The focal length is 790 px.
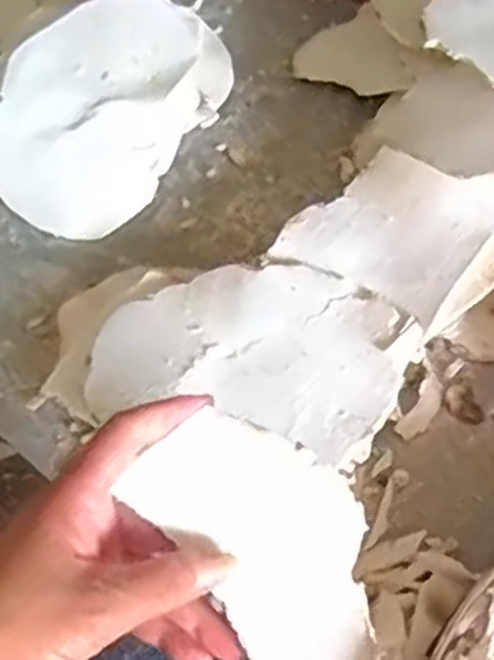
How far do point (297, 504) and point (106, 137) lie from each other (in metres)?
0.332

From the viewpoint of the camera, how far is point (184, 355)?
1.481 ft

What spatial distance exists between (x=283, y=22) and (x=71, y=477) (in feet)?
1.537

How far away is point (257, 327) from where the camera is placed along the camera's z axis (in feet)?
1.485

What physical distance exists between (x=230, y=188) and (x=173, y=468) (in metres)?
0.274

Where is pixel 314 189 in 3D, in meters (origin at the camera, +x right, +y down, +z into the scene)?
(0.048, -0.099, 0.559)

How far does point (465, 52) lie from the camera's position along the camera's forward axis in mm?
494

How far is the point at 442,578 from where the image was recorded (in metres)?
0.386

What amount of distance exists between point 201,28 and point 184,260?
213mm

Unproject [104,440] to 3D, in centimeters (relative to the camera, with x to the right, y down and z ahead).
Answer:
(-5.7, 4.5, 32.5)

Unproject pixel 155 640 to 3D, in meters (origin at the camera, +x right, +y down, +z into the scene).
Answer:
(-0.037, 0.127, 0.322)

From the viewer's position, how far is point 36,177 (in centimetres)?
55.7

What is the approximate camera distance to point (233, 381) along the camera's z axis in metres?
0.440

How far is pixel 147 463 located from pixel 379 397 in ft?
0.477

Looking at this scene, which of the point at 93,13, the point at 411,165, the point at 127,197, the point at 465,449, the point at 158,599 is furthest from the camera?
the point at 93,13

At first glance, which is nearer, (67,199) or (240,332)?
(240,332)

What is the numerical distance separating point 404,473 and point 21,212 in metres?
0.311

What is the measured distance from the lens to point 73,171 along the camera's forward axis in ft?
1.814

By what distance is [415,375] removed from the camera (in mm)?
461

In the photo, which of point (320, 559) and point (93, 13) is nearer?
point (320, 559)

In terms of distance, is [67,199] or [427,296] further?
[67,199]

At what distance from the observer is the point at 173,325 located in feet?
1.509

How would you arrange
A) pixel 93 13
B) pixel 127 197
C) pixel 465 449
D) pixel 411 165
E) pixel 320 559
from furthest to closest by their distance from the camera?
1. pixel 93 13
2. pixel 127 197
3. pixel 411 165
4. pixel 465 449
5. pixel 320 559
